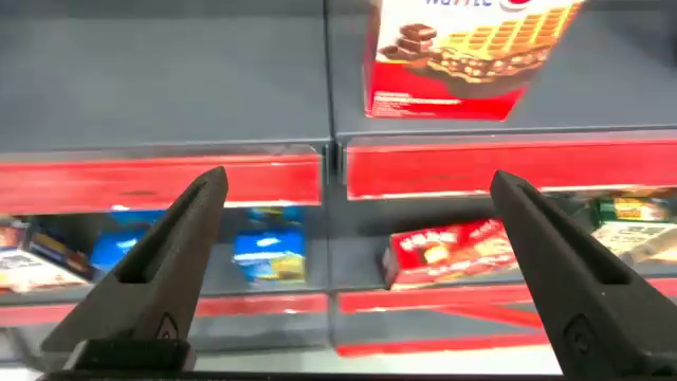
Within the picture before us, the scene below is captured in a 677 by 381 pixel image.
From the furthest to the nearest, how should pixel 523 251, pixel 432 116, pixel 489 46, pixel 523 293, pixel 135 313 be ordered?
1. pixel 523 293
2. pixel 432 116
3. pixel 489 46
4. pixel 523 251
5. pixel 135 313

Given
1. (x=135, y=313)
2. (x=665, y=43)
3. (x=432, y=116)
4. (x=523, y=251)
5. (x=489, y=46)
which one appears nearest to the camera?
(x=135, y=313)

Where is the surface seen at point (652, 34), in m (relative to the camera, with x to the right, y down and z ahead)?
(0.273, -0.136, 0.297)

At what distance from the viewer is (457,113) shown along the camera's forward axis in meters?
0.239

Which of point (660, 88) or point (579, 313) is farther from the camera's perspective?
point (660, 88)

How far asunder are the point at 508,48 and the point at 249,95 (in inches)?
7.05

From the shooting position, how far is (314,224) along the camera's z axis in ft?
2.146

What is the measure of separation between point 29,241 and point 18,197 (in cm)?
31.9

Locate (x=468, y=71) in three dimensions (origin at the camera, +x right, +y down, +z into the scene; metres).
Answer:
(0.079, -0.072, 0.206)

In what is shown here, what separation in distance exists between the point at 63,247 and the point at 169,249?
0.596m

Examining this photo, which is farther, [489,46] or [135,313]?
[489,46]

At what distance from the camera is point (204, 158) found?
0.236 metres

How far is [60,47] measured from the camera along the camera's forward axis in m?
0.282

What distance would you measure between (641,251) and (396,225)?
1.336 ft

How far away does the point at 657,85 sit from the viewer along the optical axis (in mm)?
266

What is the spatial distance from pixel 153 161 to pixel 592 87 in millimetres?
330

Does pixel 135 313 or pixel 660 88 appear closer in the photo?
pixel 135 313

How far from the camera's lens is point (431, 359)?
0.959m

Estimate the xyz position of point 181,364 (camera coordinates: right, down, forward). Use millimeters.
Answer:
(-28, 31, 61)

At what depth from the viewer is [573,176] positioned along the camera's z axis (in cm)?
25.2

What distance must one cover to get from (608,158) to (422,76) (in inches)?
6.05

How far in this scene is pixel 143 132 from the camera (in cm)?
24.2

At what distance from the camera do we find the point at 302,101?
0.264m
